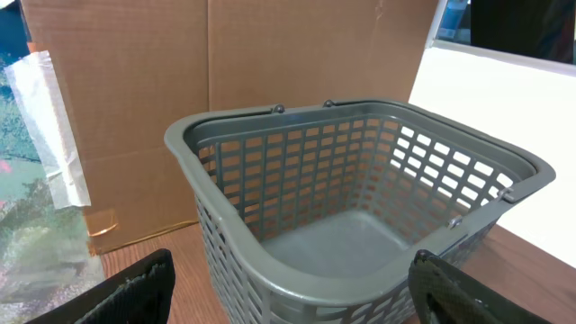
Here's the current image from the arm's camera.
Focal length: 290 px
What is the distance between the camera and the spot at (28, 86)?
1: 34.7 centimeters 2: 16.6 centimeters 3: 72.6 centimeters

1: 34.7 centimeters

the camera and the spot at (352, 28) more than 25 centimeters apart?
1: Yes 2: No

1: Yes

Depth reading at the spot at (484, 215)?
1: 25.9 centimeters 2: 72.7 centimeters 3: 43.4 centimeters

1: 25.9 centimeters

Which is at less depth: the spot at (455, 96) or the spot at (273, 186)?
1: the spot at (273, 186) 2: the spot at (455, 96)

1: the spot at (273, 186)

